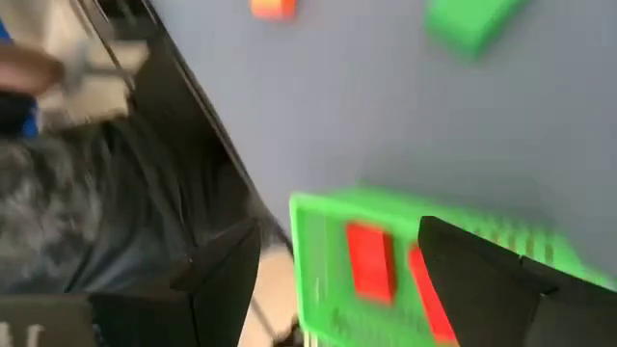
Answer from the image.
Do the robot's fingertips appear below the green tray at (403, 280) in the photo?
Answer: No.
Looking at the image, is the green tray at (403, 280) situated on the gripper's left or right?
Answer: That's right.
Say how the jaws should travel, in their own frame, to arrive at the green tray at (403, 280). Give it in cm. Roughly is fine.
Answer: It's 5 cm to the right, 8 cm down and 7 cm forward in the gripper's frame.
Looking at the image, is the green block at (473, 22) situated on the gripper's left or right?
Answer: That's right.
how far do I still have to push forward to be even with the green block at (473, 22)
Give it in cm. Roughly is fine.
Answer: 5 cm or so.
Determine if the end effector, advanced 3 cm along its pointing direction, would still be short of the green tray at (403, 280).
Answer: yes
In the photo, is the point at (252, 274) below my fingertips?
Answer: Yes.
